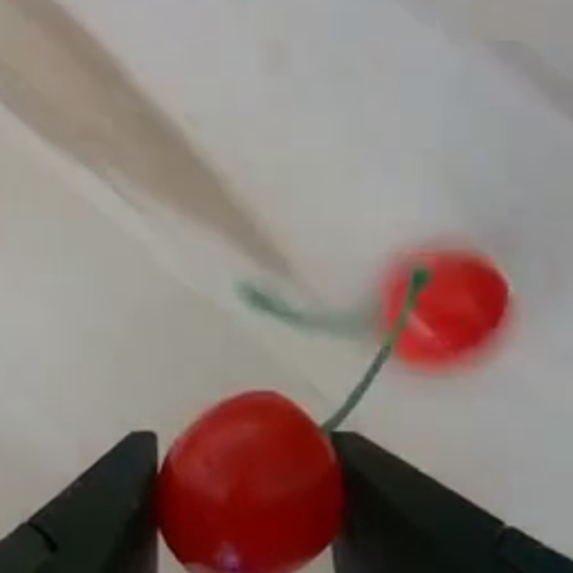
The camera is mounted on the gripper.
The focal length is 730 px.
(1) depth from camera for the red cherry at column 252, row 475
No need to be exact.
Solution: 9 cm
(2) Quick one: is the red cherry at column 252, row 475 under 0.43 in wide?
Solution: no
